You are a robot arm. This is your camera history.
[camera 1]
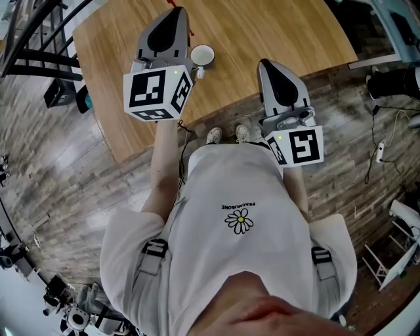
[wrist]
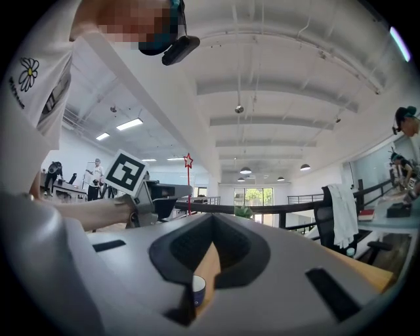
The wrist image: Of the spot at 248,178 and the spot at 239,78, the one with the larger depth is the spot at 248,178.
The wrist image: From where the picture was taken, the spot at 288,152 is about 4.84 m away.
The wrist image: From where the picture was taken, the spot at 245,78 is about 1.86 m away.
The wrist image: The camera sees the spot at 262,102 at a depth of 2.52 m.
